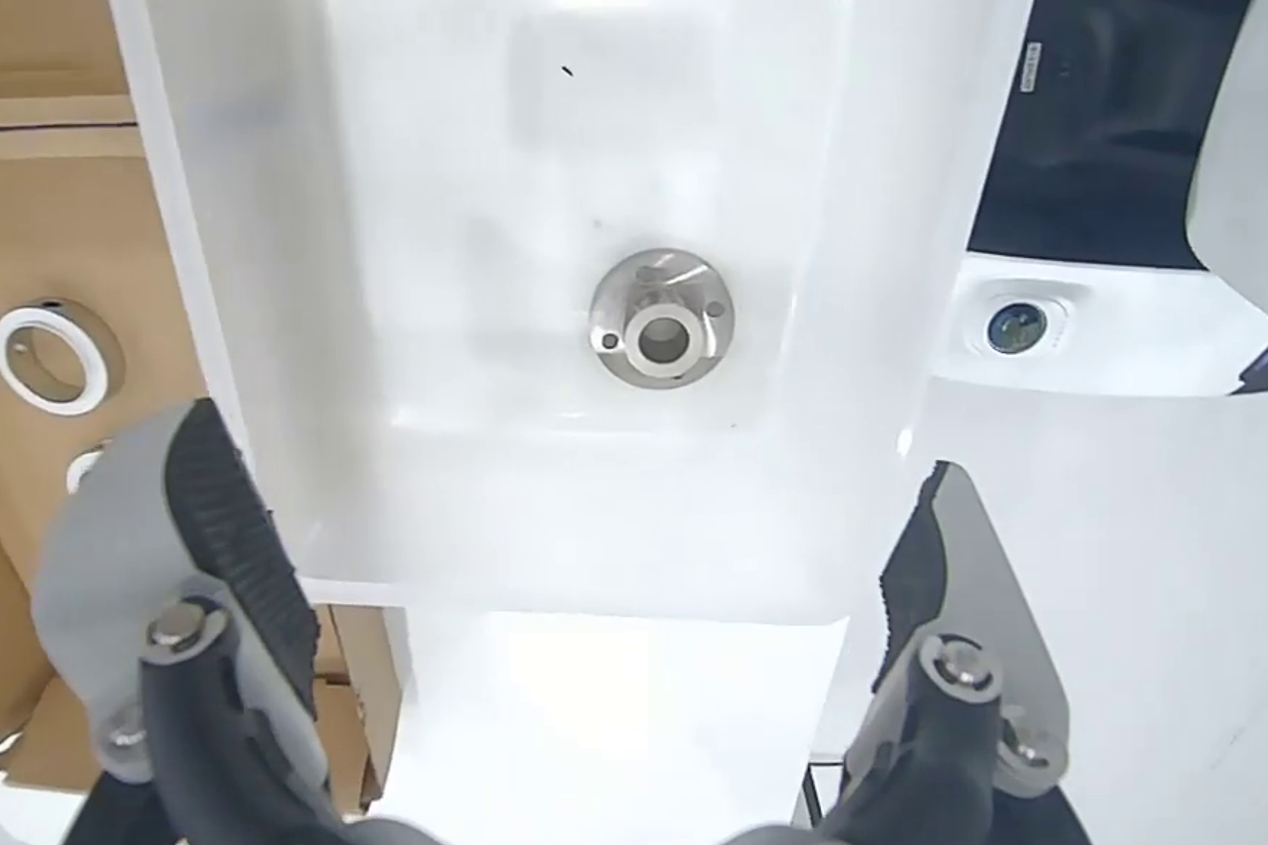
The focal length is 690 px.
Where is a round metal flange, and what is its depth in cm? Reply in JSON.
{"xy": [662, 316], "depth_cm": 24.9}
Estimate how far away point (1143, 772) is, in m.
1.53
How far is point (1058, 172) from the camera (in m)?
0.61
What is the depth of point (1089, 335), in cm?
61.8
